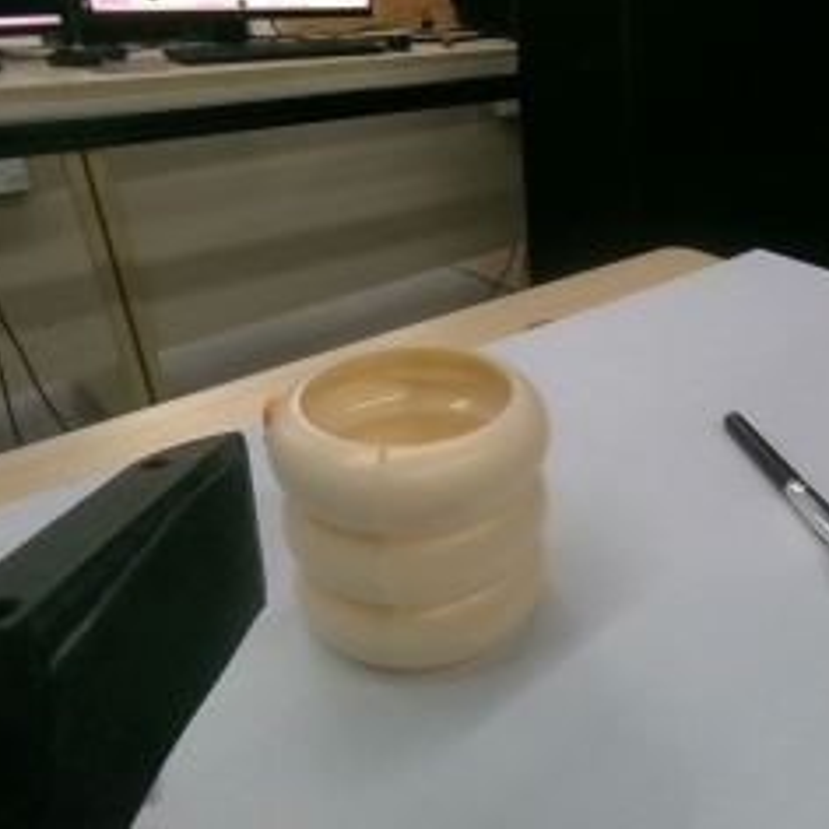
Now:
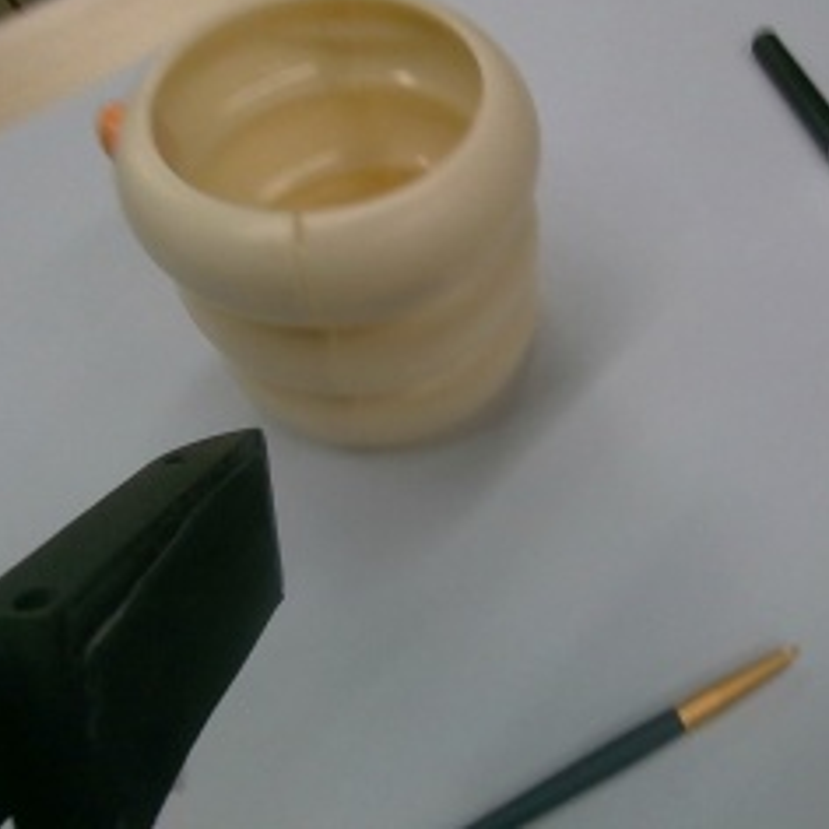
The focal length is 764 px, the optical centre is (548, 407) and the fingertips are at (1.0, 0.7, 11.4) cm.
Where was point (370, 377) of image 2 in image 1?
[411, 588]
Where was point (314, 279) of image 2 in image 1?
[386, 491]
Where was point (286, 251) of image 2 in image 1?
[371, 469]
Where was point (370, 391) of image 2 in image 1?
[408, 603]
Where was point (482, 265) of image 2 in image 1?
[499, 501]
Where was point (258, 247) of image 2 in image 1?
[353, 468]
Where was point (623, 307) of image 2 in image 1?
[616, 589]
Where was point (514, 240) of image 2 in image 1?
[526, 494]
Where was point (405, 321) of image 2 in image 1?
[442, 538]
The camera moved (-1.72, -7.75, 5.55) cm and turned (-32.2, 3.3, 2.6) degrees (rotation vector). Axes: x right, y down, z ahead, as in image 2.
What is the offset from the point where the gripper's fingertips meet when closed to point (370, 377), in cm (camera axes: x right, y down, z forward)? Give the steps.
Same point in image 1: (411, 588)
Lens distortion: small
With the camera's turn undone = (411, 588) rotated by (32.2, -3.3, -2.6) degrees = (358, 153)
Parallax in y = 153 - 377 = -224 px
Pixels from centre = 153 - 407 = -254 px
Depth = (focal length * move down - pixels from centre * move ahead) / parallax = (764 * (-7.75) - (-254) * 5.55) / (-224) = (-5921 - (-1409.7)) / (-224) = -4511.3 / (-224) = 20.1 cm
Right of the camera = (x - centre x) * depth / focal length = (370 - 548) * 20.1 / 764 = -4.7 cm
Down from the camera = (y - centre y) * depth / focal length = (377 - 407) * 20.1 / 764 = -0.8 cm
From the fingertips = (right, down, depth) - fingertips = (-4.7, -0.8, 20.1) - (1.0, 0.7, 11.4) = (-5.7, -1.5, 8.7) cm
Would closing now pinch that exact spot? no
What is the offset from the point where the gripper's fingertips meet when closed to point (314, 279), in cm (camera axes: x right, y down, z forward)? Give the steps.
Same point in image 1: (386, 491)
Lens distortion: small
With the camera's turn undone = (386, 491) rotated by (32.2, -3.3, -2.6) degrees = (313, 43)
Parallax in y = 43 - 279 = -236 px
Pixels from centre = 43 - 407 = -364 px
Depth = (focal length * move down - pixels from centre * move ahead) / parallax = (764 * (-7.75) - (-364) * 5.55) / (-236) = (-5921 - (-2020.2)) / (-236) = -3900.8 / (-236) = 16.5 cm
Right of the camera = (x - centre x) * depth / focal length = (314 - 548) * 16.5 / 764 = -5.1 cm
Down from the camera = (y - centre y) * depth / focal length = (279 - 407) * 16.5 / 764 = -2.8 cm
From the fingertips = (right, down, depth) - fingertips = (-5.1, -2.8, 16.5) - (1.0, 0.7, 11.4) = (-6.1, -3.5, 5.1) cm
Would closing now pinch that exact spot? no
